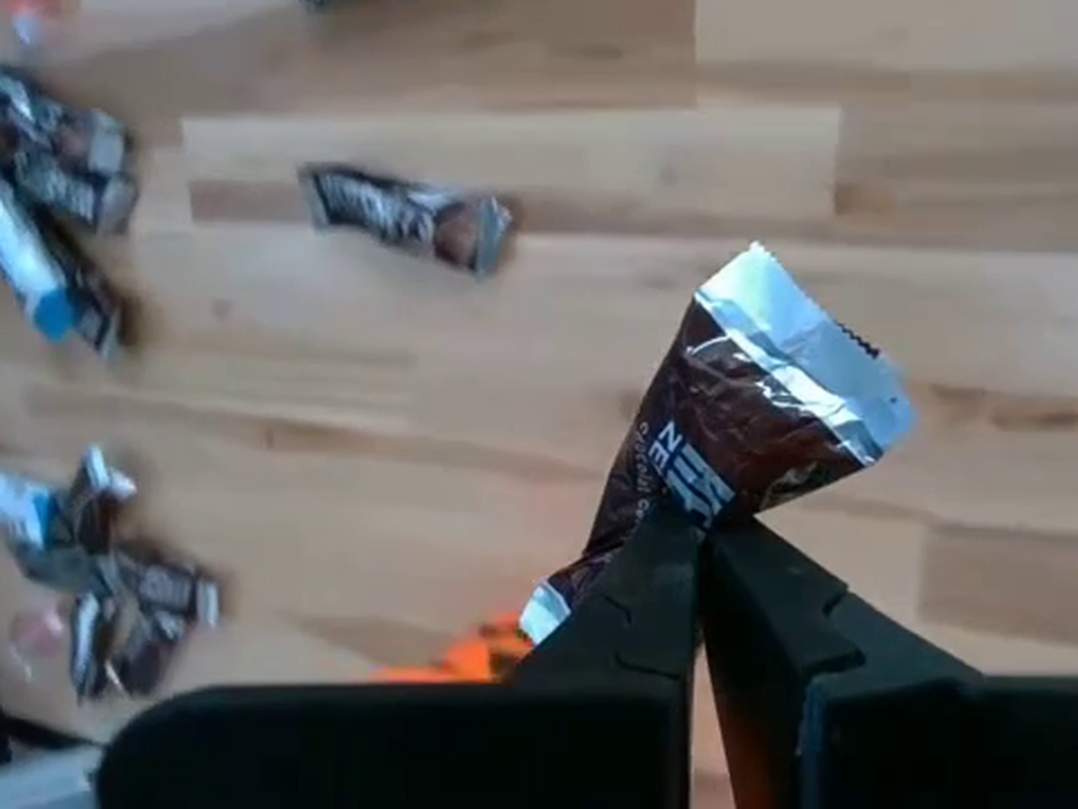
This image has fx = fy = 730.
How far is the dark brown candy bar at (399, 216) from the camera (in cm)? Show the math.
Physical size ~ 2.5 cm
Endpoints: (392, 243), (409, 182)
Size in the image = sqrt((409 - 392)**2 + (243 - 182)**2) = 63 px
Depth = focal length * physical size / size in the image = 730 * 2.5 / 63 = 29.0 cm
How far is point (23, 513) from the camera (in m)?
0.392
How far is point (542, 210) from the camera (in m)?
0.273
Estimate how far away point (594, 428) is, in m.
0.288
